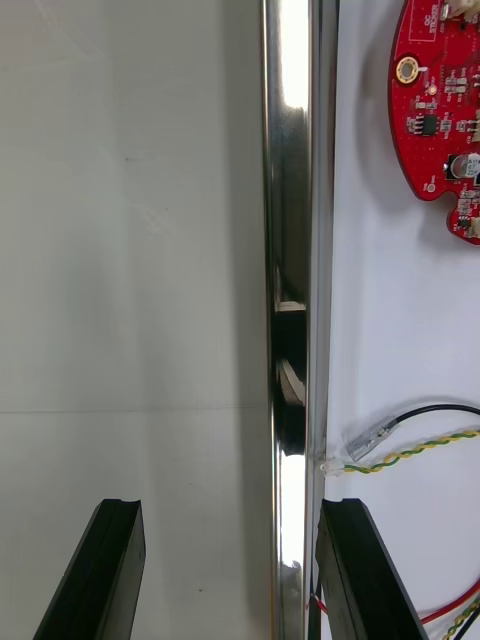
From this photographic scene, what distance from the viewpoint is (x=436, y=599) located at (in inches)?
6.86

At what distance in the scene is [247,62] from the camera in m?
0.11

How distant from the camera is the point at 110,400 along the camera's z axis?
15.0cm

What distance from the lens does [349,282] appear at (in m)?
0.13

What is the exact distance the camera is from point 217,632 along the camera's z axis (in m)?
0.19

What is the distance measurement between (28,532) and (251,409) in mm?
115

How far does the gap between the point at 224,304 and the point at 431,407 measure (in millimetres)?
85

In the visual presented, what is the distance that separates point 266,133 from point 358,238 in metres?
0.04

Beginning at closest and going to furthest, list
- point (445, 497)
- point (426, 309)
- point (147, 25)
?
1. point (147, 25)
2. point (426, 309)
3. point (445, 497)

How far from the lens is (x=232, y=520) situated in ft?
0.54

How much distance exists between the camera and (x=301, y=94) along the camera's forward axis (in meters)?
0.11

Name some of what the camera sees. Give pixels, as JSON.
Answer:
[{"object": "cable", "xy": [420, 450]}]

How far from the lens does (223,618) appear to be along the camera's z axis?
184 millimetres

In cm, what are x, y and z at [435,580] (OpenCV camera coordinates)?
(8.9, 11.4, 17.1)

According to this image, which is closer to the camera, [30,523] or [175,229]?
[175,229]

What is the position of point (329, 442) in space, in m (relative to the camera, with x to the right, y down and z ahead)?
(0.037, 0.047, 0.150)

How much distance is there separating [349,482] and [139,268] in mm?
115

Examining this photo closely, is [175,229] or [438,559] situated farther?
[438,559]
